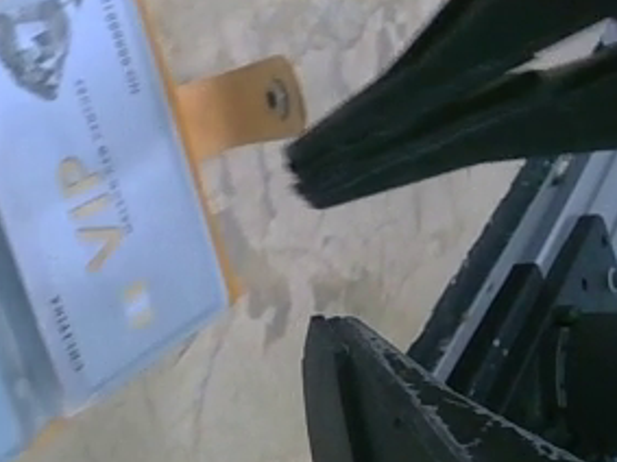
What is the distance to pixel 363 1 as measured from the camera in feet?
1.154

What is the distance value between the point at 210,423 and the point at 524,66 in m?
0.138

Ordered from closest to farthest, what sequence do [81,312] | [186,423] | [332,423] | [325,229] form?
[332,423]
[81,312]
[186,423]
[325,229]

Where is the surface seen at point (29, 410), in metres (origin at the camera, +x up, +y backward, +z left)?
(-0.039, -0.199, 0.060)

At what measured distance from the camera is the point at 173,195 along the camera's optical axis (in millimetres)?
235

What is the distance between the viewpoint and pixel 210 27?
276 mm

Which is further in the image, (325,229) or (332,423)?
(325,229)

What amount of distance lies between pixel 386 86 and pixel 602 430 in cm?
28.0

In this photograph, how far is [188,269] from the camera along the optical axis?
0.239 m

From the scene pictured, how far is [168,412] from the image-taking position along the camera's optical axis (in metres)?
0.250

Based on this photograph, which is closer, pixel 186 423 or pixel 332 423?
pixel 332 423

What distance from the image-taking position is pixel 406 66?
0.184 metres

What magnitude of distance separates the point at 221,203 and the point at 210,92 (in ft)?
0.109

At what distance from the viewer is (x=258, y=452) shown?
28.0 centimetres

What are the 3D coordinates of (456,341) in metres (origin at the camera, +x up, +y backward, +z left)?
(-0.044, -0.394, -0.057)

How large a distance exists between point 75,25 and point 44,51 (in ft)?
0.039

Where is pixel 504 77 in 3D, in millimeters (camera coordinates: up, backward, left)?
(28, -176, -35)

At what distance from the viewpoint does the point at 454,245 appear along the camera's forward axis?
0.399 metres

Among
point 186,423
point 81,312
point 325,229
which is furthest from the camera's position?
point 325,229

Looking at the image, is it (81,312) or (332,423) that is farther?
(81,312)

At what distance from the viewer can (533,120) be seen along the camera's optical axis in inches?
6.72

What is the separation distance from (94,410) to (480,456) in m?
0.155

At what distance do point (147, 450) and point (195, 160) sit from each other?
79mm
